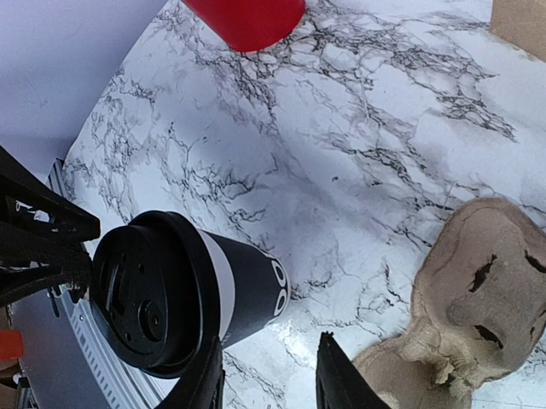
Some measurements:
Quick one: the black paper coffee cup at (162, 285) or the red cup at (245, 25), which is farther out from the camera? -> the red cup
